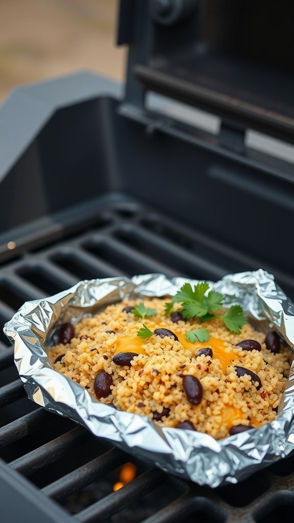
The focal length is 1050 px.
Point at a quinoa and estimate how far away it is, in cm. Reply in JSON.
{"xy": [171, 369], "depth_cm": 55.9}
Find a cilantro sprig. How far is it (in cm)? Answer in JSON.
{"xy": [207, 306], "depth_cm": 63.3}
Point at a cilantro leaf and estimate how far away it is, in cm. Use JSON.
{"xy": [191, 292], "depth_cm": 63.5}
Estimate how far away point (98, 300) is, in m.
0.661
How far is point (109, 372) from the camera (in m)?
0.583
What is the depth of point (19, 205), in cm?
78.3
